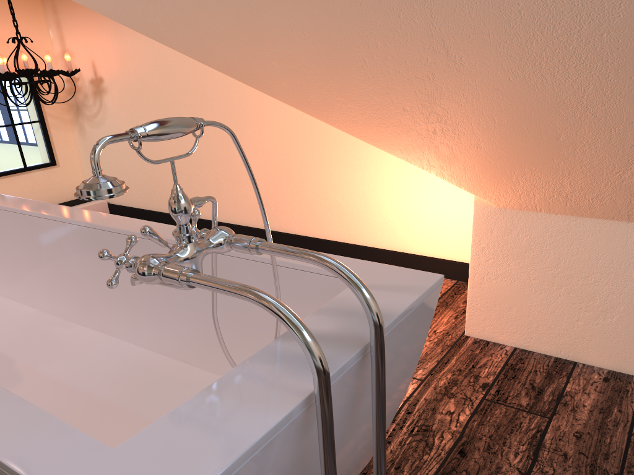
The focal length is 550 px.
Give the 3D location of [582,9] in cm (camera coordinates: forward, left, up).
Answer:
(119, -58, 54)

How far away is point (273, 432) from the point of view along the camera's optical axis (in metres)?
0.71

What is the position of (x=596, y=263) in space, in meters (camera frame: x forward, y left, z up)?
(1.82, -0.93, -0.01)

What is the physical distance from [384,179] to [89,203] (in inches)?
94.8

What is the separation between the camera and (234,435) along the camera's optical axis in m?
0.70

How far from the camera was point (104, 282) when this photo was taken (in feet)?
5.59

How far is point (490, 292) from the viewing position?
6.83ft

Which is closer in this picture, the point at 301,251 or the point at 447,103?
the point at 301,251

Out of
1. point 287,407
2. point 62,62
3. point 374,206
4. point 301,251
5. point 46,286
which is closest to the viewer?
point 287,407

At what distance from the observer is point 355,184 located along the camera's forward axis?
2878 millimetres

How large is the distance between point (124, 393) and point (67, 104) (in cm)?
324

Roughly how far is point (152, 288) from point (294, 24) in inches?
33.9

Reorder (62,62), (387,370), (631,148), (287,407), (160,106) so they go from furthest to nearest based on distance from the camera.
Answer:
(62,62)
(160,106)
(631,148)
(387,370)
(287,407)

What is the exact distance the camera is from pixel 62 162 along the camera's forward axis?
159 inches

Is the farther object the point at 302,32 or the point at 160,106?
the point at 160,106

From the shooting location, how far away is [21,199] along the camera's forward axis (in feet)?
6.46

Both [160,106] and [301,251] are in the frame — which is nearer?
[301,251]

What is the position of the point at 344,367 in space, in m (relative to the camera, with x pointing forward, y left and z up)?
(0.84, -0.04, -0.17)

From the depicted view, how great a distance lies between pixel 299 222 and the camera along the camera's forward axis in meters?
3.19

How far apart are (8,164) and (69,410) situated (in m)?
2.95

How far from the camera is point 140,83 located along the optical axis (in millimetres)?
3510

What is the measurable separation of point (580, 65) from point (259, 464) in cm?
117

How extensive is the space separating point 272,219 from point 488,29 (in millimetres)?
2112
